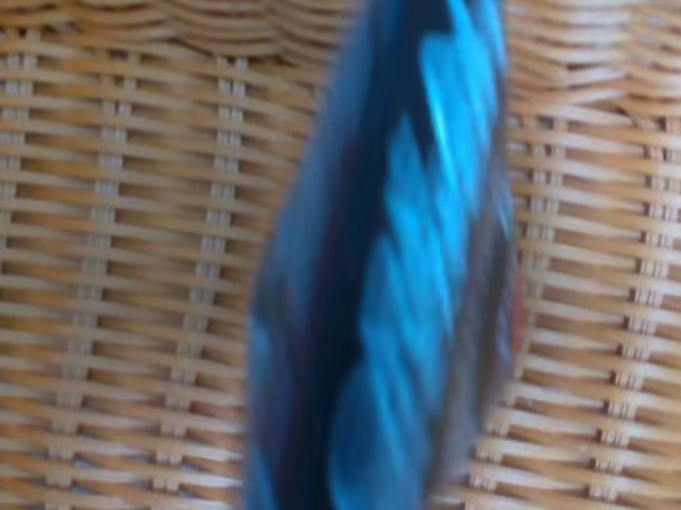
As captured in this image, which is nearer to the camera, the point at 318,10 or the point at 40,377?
the point at 318,10

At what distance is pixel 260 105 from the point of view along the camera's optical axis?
20.2cm

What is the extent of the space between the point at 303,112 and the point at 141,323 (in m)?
0.06

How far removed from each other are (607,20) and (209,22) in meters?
0.08

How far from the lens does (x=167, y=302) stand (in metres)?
0.20

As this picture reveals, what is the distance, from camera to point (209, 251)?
203mm

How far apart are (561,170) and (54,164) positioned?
0.11 meters

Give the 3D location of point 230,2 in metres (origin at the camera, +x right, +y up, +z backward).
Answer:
(-0.022, 0.050, -0.182)

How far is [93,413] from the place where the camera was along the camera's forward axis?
0.20 metres

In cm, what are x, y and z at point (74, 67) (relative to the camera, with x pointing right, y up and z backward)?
(-5.9, 4.2, -20.6)

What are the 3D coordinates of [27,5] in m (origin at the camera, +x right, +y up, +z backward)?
(-0.067, 0.053, -0.198)

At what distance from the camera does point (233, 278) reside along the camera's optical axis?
203mm

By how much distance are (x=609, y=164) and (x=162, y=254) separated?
0.10 meters

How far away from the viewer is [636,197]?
0.631 ft

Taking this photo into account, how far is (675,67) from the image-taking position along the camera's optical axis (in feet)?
0.58

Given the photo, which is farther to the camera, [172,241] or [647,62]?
[172,241]

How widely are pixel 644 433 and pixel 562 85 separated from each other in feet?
0.24

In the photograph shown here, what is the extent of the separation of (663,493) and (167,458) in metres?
0.10

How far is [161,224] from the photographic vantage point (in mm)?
204

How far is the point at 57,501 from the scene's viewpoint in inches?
8.05
